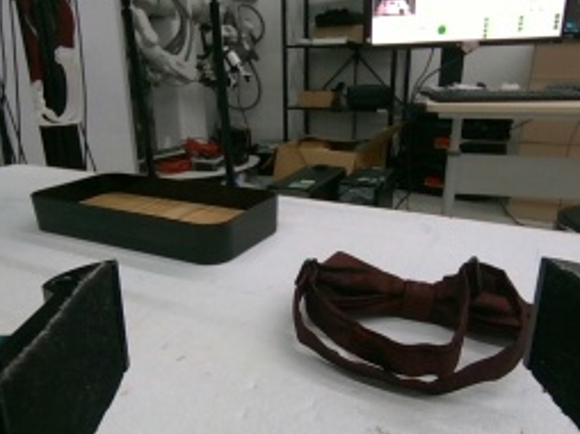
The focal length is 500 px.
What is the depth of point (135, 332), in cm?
26.3
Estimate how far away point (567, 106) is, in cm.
127.4
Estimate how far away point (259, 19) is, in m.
3.173
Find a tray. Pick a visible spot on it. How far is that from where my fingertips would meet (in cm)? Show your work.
Where the fingertips would meet: pixel (313, 295), depth ≈ 11.2 cm
Tray: pixel (183, 229), depth ≈ 34.2 cm
Forward = object depth - fingertip depth = 34.2 - 11.2 = 23.0 cm
Right of the fingertips ≈ -7.1 cm
Down from the fingertips ≈ -3.2 cm
Distance = sqrt(forward^2 + right^2 + down^2) = sqrt(23.0^2 + (-7.1)^2 + (-3.2)^2) = 24.3 cm
